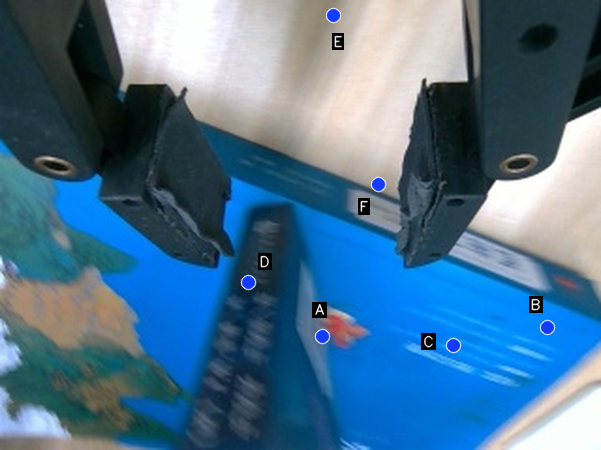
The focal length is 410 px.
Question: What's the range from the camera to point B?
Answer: 153 millimetres

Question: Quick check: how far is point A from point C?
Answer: 57 millimetres

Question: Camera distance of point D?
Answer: 105 millimetres

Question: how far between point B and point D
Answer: 123 millimetres

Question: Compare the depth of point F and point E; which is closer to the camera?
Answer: point E

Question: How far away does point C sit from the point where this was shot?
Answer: 162 millimetres

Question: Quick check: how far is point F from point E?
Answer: 62 millimetres

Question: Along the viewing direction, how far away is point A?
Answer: 148 millimetres

